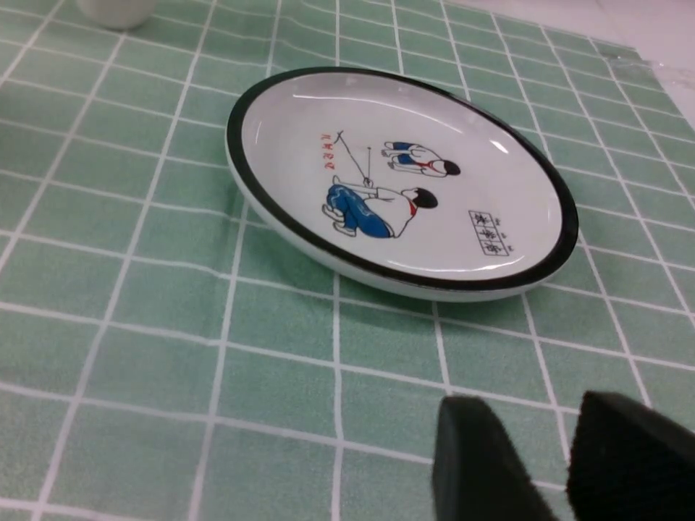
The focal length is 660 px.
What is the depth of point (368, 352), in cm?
28.3
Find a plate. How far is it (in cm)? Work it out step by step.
Pixel: (399, 183)
Edge pixels: (228, 121), (572, 250)
Size in pixels = sqrt((572 - 228)^2 + (250 - 121)^2) = 367 px
Actual size ≈ 18.7 cm
Distance = focal length * actual size / size in pixels = 660 * 18.7 / 367 = 33.6 cm
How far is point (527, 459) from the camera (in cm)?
26.3
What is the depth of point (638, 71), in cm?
57.5
